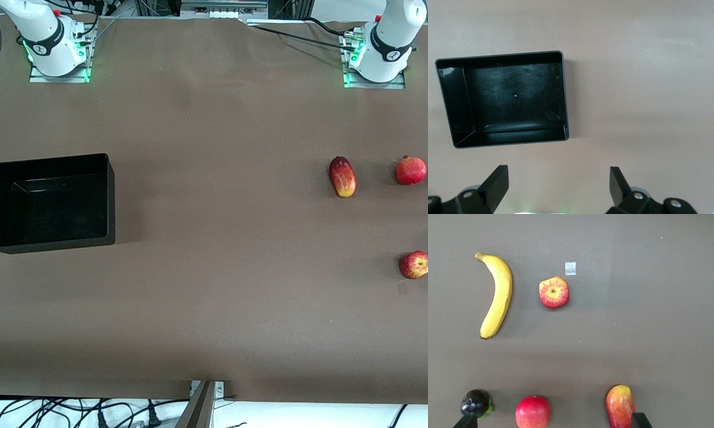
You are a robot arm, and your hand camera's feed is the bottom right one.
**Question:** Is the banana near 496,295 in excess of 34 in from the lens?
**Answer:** no

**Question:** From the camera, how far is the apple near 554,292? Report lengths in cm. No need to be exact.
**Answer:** 54 cm

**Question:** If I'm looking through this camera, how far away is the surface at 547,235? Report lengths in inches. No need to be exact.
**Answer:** 23 in

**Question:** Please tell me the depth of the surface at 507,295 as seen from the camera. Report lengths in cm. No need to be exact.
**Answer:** 56 cm

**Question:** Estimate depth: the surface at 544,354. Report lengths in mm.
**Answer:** 607 mm

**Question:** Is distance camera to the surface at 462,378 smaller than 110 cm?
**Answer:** yes

